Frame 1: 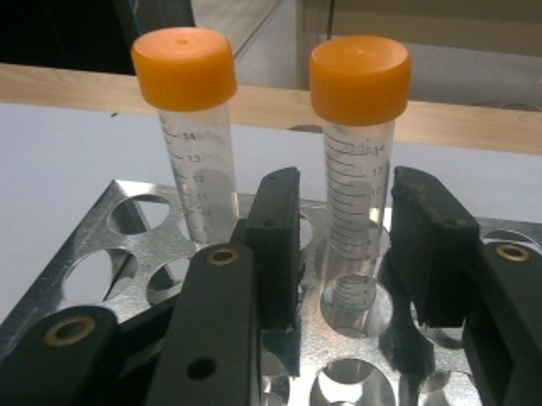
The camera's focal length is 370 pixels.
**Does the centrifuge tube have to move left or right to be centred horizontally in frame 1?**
left

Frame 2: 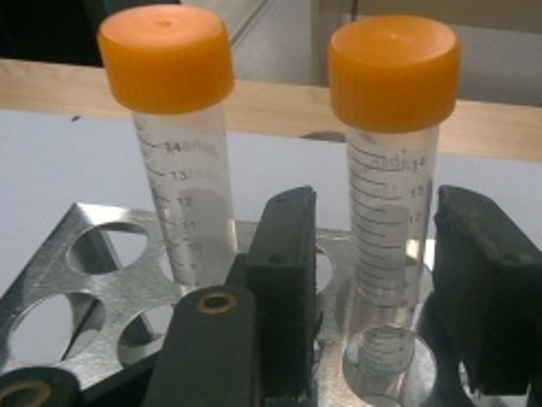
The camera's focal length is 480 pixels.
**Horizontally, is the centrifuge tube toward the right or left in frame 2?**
right

